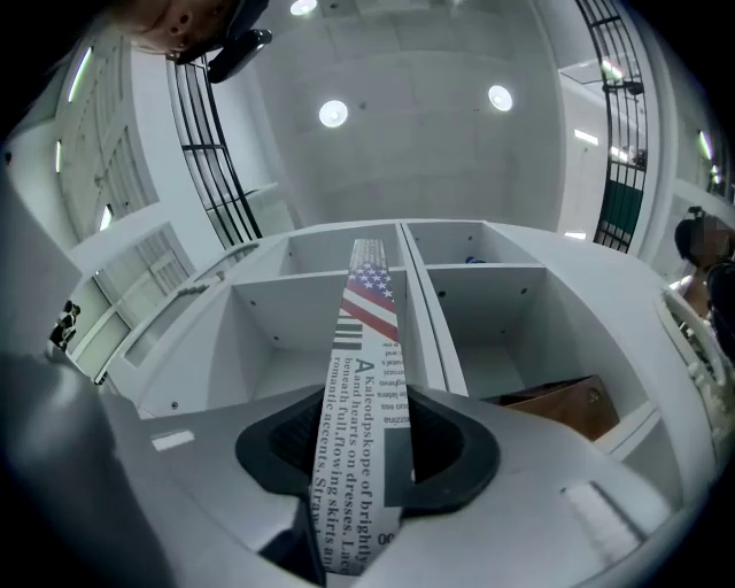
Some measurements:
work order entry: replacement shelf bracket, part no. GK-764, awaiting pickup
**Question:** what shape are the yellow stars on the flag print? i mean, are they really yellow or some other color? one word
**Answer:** white

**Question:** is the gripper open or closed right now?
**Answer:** it's closed around a thin printed item.

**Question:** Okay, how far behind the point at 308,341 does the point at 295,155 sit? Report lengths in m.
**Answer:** ~2.654 m

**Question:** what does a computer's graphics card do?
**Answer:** it processes and renders the images that get shown on the screen.

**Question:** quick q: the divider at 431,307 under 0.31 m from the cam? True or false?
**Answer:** true

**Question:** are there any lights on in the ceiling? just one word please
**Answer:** yes

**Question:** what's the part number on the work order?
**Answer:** the part number is GK-764.

